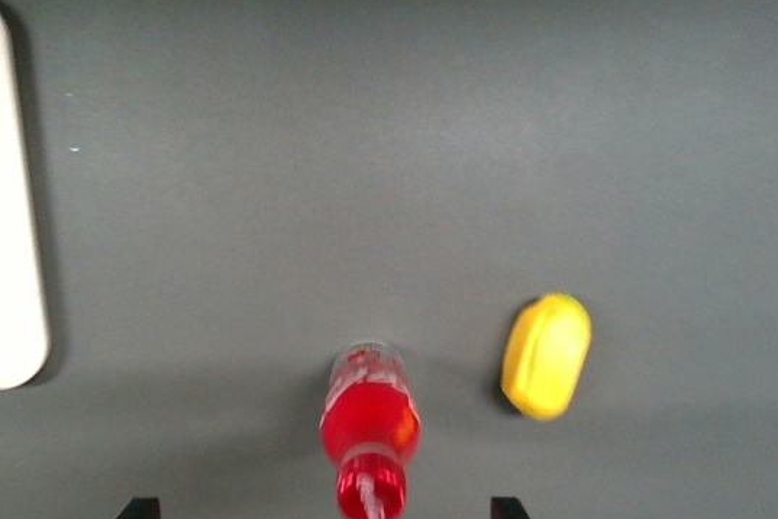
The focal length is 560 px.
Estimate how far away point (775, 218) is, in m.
0.37
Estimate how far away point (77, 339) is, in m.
0.38
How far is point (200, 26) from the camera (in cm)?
35.6
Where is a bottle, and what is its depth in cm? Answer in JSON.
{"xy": [368, 425], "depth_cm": 24.6}
